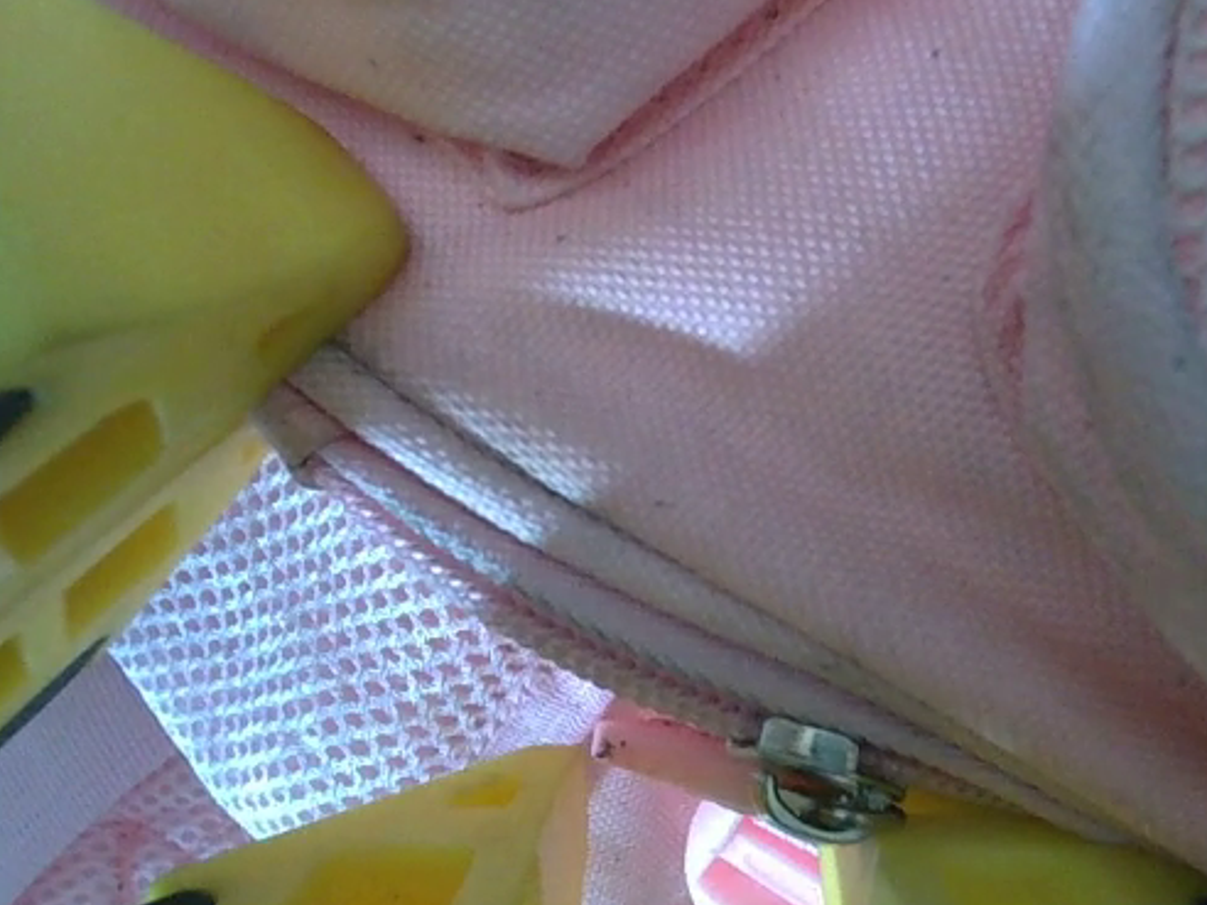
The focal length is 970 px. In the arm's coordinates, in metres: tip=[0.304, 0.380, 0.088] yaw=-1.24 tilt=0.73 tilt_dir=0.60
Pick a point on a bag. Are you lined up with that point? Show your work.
Bag: at (926, 334)
Where the gripper would land if it went straight down: (708, 795)
Error right in the picture ≈ 0.023 m
Error up in the picture ≈ 0.036 m
Picture right, in the arm's axes = (cos(yaw), sin(yaw)) = (cos(-1.24), sin(-1.24)) = (0.325, -0.946)
Picture up, in the arm's axes = (-sin(yaw), cos(yaw)) = (0.946, 0.325)
Move = error right · picture right + error up · picture up = 0.023 · (0.325, -0.946) + 0.036 · (0.946, 0.325) = (0.042, -0.010) m
Goal = tip + move = (0.304, 0.380) + (0.042, -0.010) = (0.346, 0.370) m
Length of the move = √(0.042² + (-0.010)²) = 0.043 m
Lined up (within 0.02 m)? 0.043 ≥ 0.02, so no
